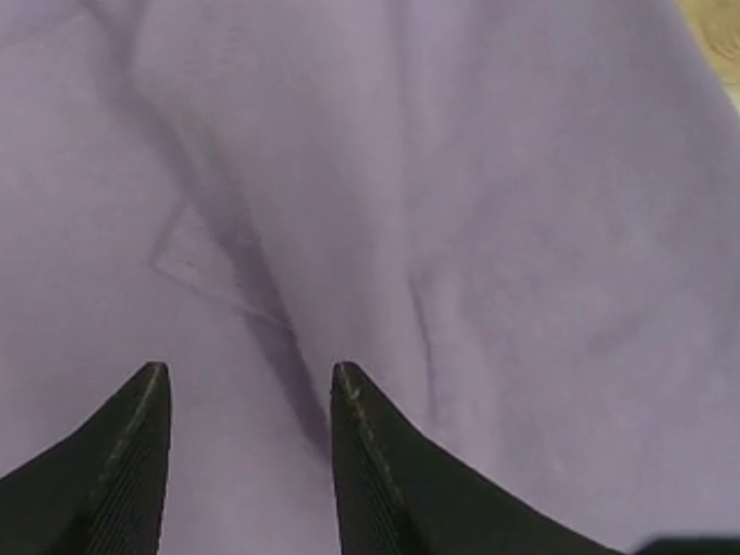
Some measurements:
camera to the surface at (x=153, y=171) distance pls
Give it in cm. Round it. Depth: 22 centimeters.
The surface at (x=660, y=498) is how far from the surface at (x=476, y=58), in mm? Around 112 millimeters.
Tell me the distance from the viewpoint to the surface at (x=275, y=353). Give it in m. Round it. 0.22 meters.
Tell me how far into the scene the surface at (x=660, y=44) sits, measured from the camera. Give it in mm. Looks like 219 millimeters.
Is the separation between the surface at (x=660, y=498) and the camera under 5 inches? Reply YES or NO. NO
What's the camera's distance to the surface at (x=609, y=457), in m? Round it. That's 0.22 meters.
